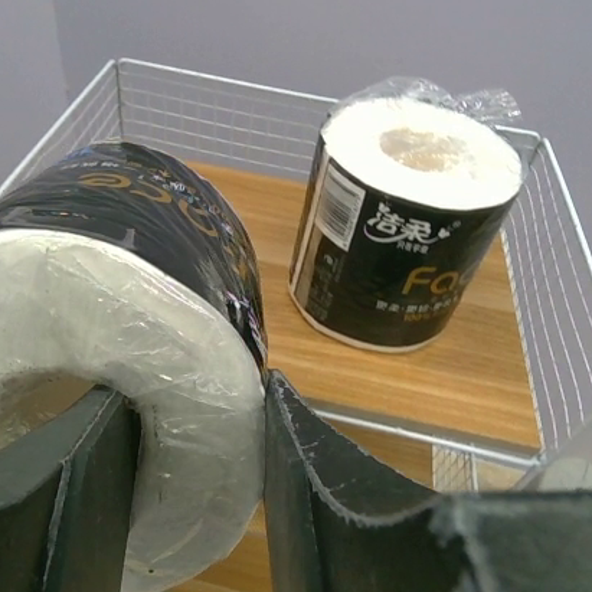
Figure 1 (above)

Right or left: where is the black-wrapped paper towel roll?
right

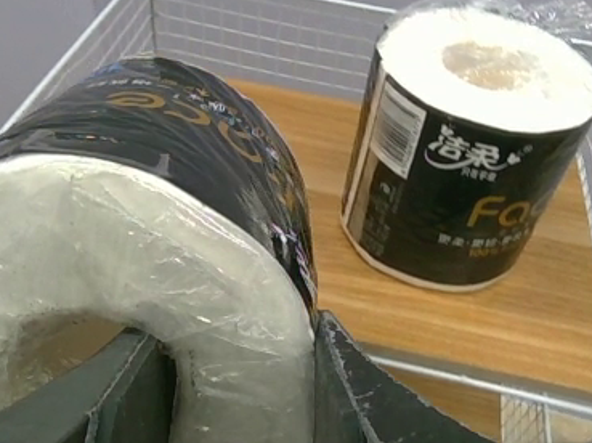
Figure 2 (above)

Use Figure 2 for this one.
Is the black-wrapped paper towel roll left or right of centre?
right

